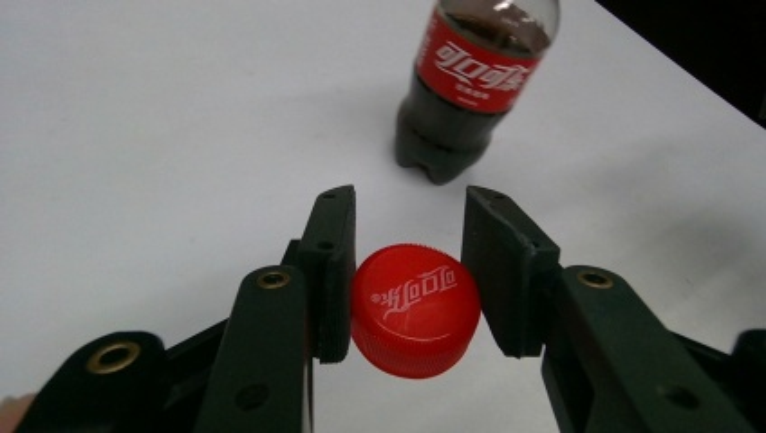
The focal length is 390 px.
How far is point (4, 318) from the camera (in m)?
0.159
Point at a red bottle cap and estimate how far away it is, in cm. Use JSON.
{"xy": [414, 311], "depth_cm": 8.9}
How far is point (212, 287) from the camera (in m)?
0.185
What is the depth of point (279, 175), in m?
0.230
